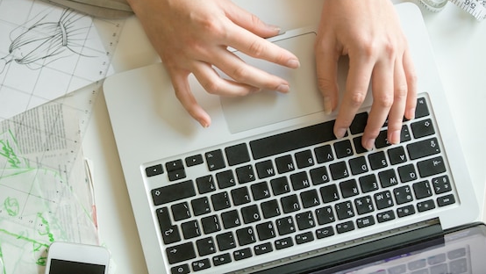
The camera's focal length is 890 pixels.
(1) Quick check: how far is the black keyboard key at pixel 292,140 from the spot at 232,14?
Options: 13.1 centimeters | 7.6 centimeters
Solution: 13.1 centimeters
(2) Quick check: how far is the spot at 84,222 from the spot at 17,34?
Options: 28.7 centimeters | 19.2 centimeters | 42.9 centimeters
Solution: 19.2 centimeters
(3) I'd like the distance from the camera to the black keyboard key at pixel 292,140.
Options: 181.0 centimeters | 83.9 centimeters
Solution: 83.9 centimeters
(4) What's the camera's distance to the spot at 84,222?
Options: 60.5 centimeters | 85.4 centimeters
Solution: 85.4 centimeters
(5) Quick one: depth of the spot at 36,32?
Options: 86.3 centimeters | 49.5 centimeters | 150.2 centimeters
Solution: 86.3 centimeters
(6) what depth is the spot at 232,14 at
Options: 38.8 centimeters | 84.3 centimeters | 398.4 centimeters | 183.3 centimeters
Solution: 84.3 centimeters
(7) The spot at 17,34: less than 160 centimeters from camera?
Options: No | Yes
Solution: Yes
